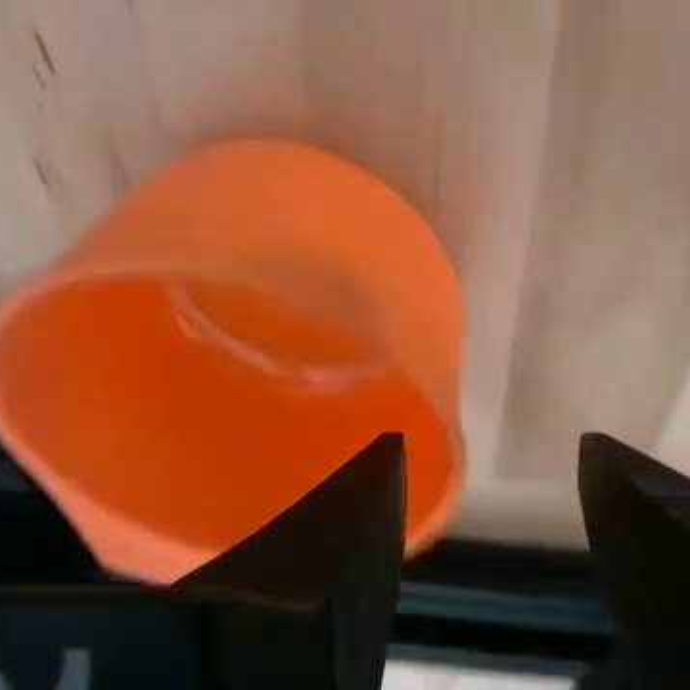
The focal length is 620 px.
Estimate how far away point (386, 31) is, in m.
0.108
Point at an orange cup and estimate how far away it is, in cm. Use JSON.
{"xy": [225, 336], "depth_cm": 15.5}
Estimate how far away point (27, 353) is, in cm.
10.8
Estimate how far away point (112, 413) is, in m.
0.130
